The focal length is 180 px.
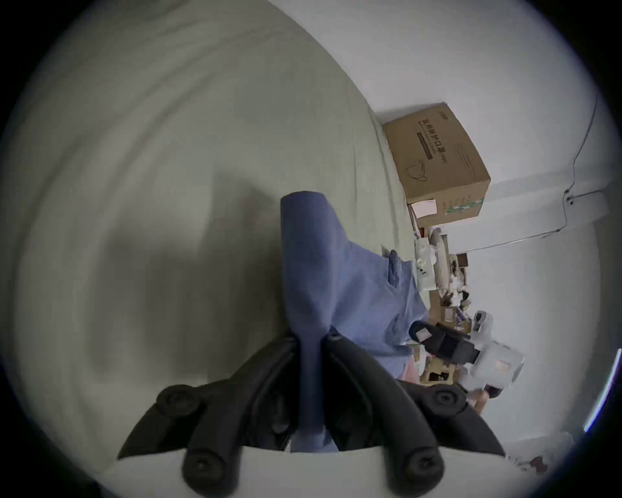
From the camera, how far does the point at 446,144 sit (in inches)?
28.13

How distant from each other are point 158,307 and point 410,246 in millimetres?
737

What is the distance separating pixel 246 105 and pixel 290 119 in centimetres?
6.1

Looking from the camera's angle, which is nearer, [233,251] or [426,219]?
[233,251]

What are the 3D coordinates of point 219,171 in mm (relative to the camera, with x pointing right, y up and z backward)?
(-58, 49, -100)

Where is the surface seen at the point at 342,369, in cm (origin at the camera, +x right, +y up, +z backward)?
(1.3, -5.0, -6.6)

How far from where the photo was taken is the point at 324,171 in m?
0.203

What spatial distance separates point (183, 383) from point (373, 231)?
0.308 meters

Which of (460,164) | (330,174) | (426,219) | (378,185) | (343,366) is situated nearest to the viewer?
(343,366)

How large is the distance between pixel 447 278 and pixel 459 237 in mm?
1526

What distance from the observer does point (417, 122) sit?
829mm

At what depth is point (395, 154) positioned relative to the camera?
910mm

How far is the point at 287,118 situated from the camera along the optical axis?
164 mm

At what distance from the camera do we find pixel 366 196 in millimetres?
306

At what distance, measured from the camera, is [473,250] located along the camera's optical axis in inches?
87.85

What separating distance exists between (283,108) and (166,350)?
0.230 metres

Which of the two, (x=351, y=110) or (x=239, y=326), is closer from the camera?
(x=239, y=326)

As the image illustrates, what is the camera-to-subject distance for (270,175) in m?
0.134

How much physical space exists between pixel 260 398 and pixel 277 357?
0.074 ft

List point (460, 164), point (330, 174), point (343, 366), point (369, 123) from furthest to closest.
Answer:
point (460, 164)
point (369, 123)
point (330, 174)
point (343, 366)

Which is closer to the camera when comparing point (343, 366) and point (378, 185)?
point (343, 366)

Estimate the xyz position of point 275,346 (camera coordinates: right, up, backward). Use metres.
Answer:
(-0.017, -0.046, -0.079)

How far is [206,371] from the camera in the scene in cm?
7.4
